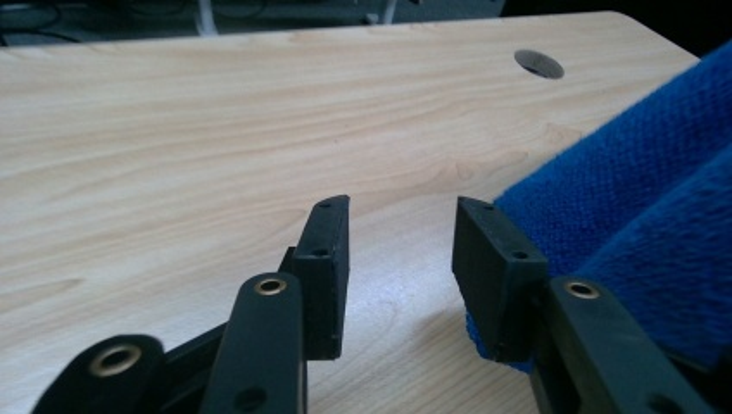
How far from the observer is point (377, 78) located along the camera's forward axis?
0.933 feet

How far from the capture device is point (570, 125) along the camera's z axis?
29.7 cm

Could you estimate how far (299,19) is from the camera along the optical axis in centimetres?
162.6

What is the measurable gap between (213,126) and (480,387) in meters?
0.195

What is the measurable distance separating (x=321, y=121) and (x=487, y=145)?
0.376 feet

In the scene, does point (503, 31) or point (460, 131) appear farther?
point (503, 31)

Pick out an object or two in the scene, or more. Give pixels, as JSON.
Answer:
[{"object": "towel", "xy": [639, 207]}]

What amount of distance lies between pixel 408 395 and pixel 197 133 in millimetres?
176

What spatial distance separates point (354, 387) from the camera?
0.146m

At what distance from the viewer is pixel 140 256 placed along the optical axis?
0.162 meters

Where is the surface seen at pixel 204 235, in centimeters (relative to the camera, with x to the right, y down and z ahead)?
(-7.5, 1.3, 17.4)

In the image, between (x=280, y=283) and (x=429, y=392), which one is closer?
(x=280, y=283)

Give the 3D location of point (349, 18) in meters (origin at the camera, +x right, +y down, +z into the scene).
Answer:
(-0.078, -0.880, 1.732)

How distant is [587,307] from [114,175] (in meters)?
0.206

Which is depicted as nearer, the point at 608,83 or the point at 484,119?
the point at 484,119

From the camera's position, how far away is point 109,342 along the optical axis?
57mm

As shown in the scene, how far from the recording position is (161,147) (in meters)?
0.202

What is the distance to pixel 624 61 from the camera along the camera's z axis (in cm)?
39.7
